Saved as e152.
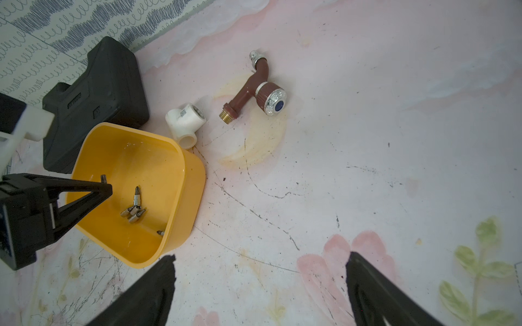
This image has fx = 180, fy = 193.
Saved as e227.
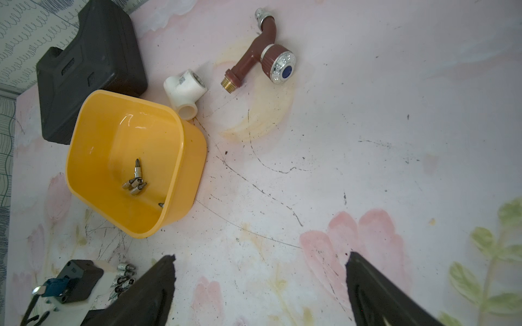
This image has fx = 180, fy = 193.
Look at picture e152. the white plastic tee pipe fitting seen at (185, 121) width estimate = 5.9 centimetres
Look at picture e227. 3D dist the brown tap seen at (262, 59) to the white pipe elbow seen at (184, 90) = 12.3 centimetres
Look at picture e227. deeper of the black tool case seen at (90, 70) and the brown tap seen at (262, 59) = The black tool case
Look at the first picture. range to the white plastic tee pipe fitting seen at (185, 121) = 29.0 centimetres
